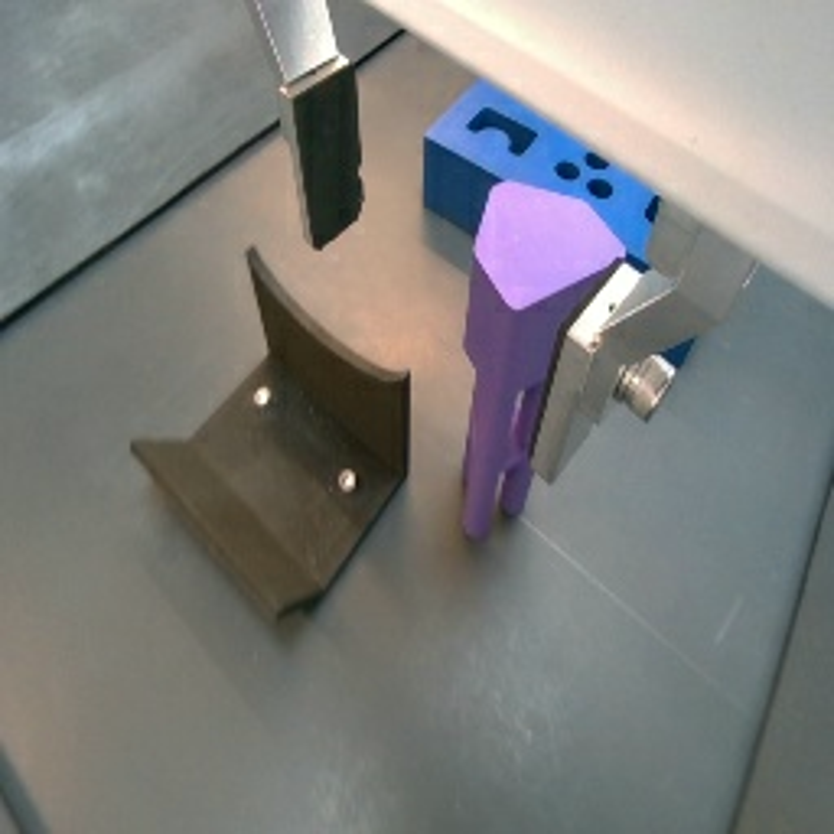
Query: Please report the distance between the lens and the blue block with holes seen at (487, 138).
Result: 39.7cm.
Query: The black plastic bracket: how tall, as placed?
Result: 6.3cm.
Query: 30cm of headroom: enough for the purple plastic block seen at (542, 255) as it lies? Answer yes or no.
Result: Yes.
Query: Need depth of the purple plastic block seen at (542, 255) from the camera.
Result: 18.7cm.
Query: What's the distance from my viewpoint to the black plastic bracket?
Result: 30.9cm.
